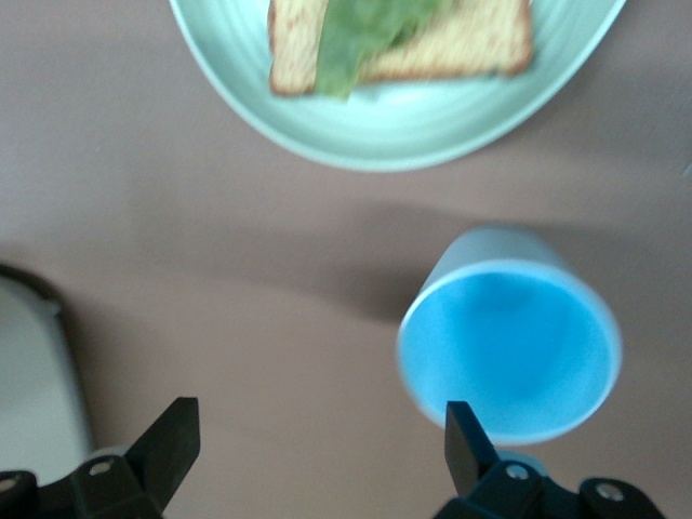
Prompt: For the bright blue cup at x=508, y=346 to stay on its side of the gripper but get farther away, must it move left or right in the camera's view?
Response: Right

Prompt: Which sideways error, left or right from the camera's view, does the gripper have when the bright blue cup at x=508, y=346 is the reference?
Response: Left

